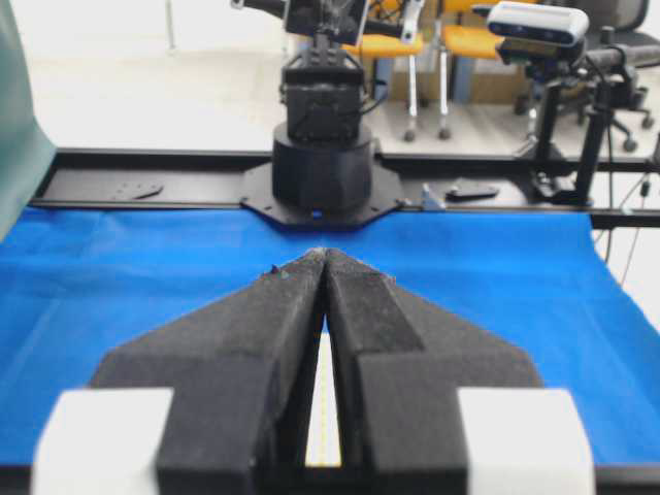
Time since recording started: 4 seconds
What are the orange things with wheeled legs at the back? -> Office chairs
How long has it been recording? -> It has been recording for 4 seconds.
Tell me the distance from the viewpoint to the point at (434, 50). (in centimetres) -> 359.2
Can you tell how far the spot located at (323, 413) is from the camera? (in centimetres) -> 51.3
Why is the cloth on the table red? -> It's not red; it's blue.
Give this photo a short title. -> Robot Gripper Over a Covered Table
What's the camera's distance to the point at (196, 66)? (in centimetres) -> 439.7
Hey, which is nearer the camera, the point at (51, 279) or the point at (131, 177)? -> point at (51, 279)
